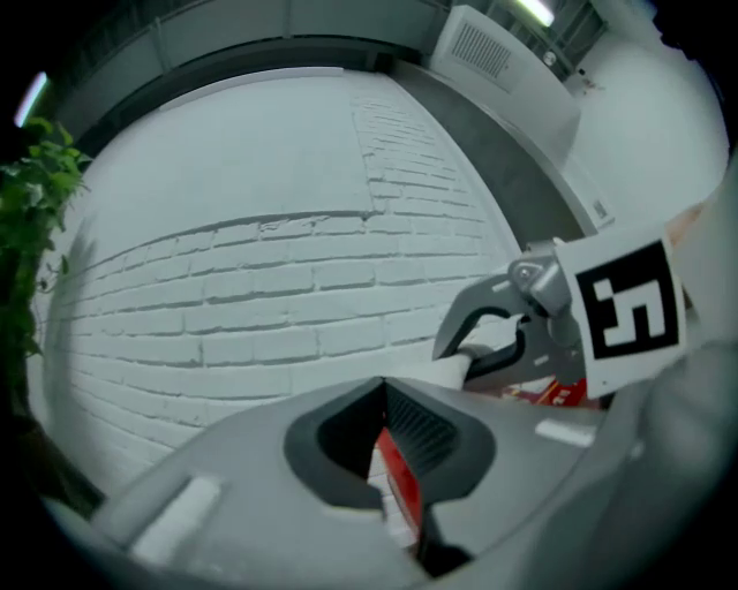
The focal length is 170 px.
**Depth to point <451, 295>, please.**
roughly 38.5cm

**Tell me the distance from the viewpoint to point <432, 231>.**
roughly 43.2cm

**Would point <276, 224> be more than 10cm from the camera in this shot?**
yes

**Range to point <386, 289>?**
roughly 35.5cm

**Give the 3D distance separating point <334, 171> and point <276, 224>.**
roughly 23.1cm

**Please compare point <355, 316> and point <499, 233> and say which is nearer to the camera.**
point <355, 316>

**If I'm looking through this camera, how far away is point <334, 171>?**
roughly 42.3cm

